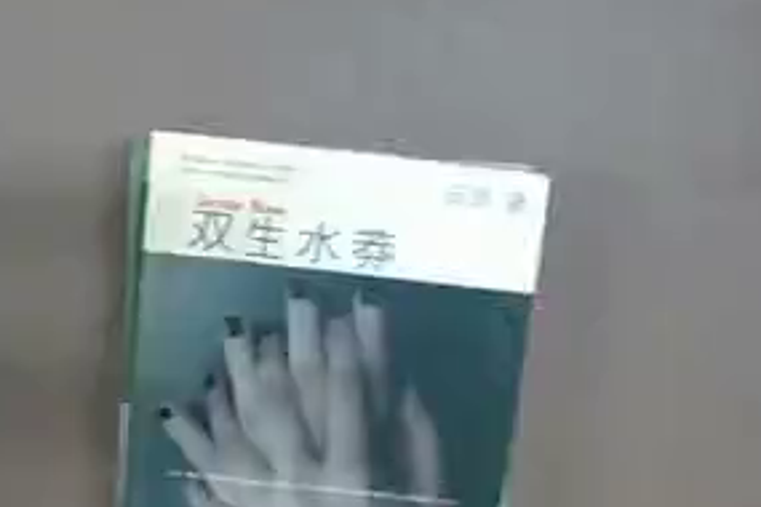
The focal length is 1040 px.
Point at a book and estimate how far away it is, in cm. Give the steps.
Location: (329, 305)
Opposite edges: (124, 401), (510, 431)
Size in pixels = √((510 - 124)² + (431 - 401)²) = 387 px
Real size ≈ 16.6 cm
Distance from the camera = focal length · real size / size in pixels = 1040 · 16.6 / 387 = 44.6 cm
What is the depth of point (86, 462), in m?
0.496
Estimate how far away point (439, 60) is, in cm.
47.9
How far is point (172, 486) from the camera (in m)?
0.448
